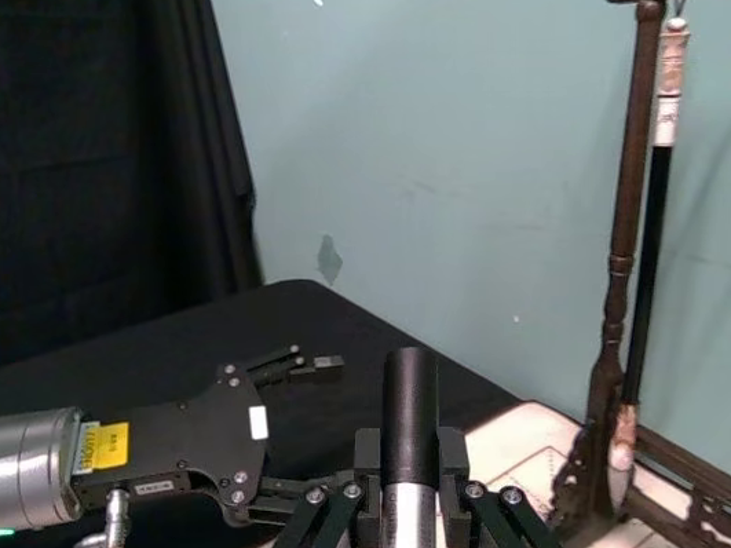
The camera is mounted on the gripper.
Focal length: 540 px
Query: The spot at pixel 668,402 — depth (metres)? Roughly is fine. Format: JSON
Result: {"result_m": 0.38}
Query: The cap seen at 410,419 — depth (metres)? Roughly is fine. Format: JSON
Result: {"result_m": 0.16}
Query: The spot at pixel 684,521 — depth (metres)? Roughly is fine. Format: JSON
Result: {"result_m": 0.28}
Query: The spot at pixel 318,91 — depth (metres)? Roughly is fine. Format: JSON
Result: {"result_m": 0.63}
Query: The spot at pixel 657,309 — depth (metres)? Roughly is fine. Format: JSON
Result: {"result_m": 0.37}
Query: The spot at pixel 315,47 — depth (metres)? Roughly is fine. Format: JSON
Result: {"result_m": 0.61}
